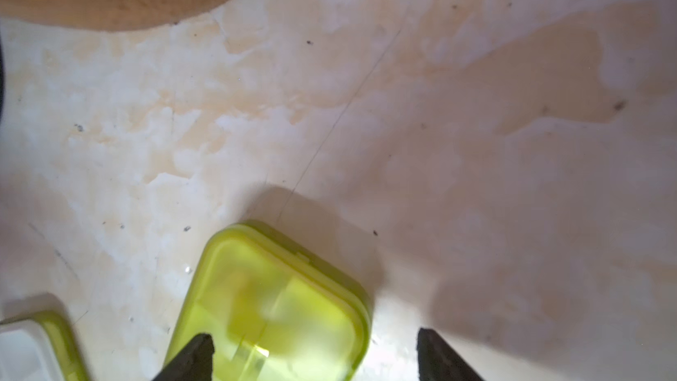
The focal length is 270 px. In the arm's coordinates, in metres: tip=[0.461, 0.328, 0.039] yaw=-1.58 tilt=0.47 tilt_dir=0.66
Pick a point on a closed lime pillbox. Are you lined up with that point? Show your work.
Closed lime pillbox: at (272, 298)
Where the gripper would land: (312, 355)
Error right in the image: about -0.014 m
Error up in the image: about 0.018 m
Image right, in the arm's axes = (cos(yaw), sin(yaw)) = (cos(-1.58), sin(-1.58)) = (-0.009, -1.000)
Image up, in the arm's axes = (-sin(yaw), cos(yaw)) = (1.000, -0.009)
Move = error right * image right + error up * image up = -0.014 * (-0.009, -1.000) + 0.018 * (1.000, -0.009) = (0.018, 0.014) m
Target = tip + move = (0.461, 0.328) + (0.018, 0.014) = (0.479, 0.342) m
Distance to move = sqrt(0.018^2 + 0.014^2) = 0.023 m
Lined up (within 0.02 m)? 0.023 >= 0.02, so no
